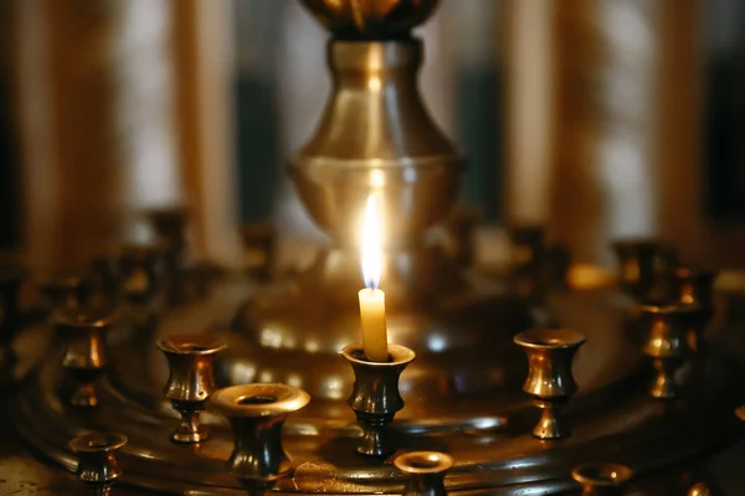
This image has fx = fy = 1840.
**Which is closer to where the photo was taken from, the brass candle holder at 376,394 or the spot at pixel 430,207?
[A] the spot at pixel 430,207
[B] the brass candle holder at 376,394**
B

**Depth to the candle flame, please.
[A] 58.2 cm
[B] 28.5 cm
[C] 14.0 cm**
A

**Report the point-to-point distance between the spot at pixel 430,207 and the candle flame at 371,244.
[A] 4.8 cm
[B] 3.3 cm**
A

